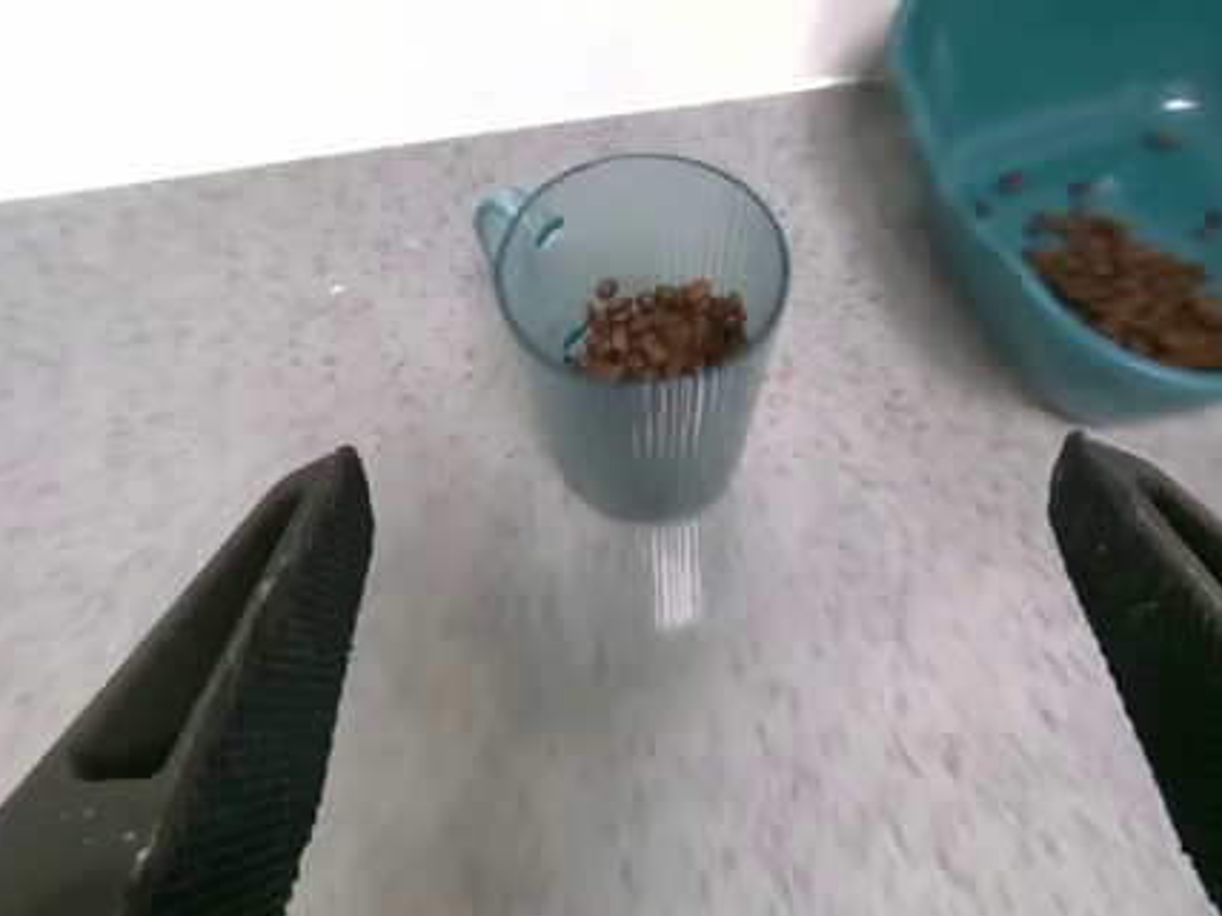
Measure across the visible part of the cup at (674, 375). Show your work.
Actual size ≈ 12.2 cm
Edge pixels: (607, 157), (713, 499)
Size in pixels = sqrt((713 - 607)^2 + (499 - 157)^2) = 358 px
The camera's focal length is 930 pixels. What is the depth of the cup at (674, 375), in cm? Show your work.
Distance = focal length * actual size / size in pixels = 930 * 12.2 / 358 = 31.7 cm
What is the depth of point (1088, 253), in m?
0.381
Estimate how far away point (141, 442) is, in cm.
37.3
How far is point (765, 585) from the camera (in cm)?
33.6
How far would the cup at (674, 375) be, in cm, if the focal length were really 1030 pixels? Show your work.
Distance = focal length * actual size / size in pixels = 1030 * 12.2 / 358 = 35.1 cm
